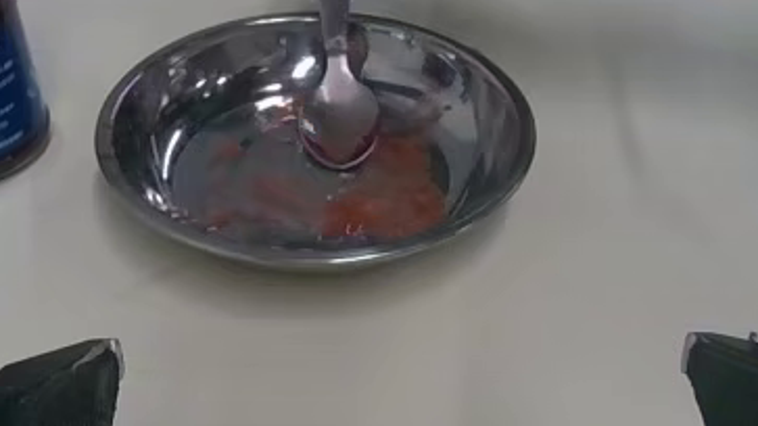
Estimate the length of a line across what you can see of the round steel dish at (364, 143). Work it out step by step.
Actual span ≈ 13.4 cm
Edges: (97, 143), (533, 143)
Apparent span = 533 - 97 = 436 px
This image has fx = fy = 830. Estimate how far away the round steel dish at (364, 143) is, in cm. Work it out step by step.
Depth = focal length · actual span / apparent span = 830 · 13.4 / 436 = 25.5 cm
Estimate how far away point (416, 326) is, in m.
0.23
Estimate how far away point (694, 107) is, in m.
0.31
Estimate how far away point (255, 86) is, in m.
0.30
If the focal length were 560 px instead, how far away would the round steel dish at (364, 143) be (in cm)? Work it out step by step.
Depth = focal length · actual span / apparent span = 560 · 13.4 / 436 = 17.2 cm
